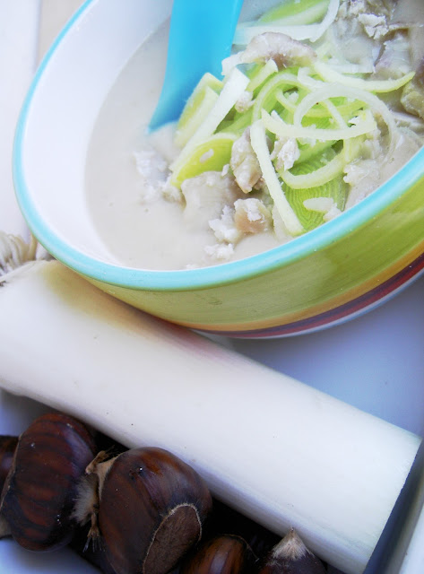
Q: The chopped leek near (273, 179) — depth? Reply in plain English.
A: Approximately 11.1 in.
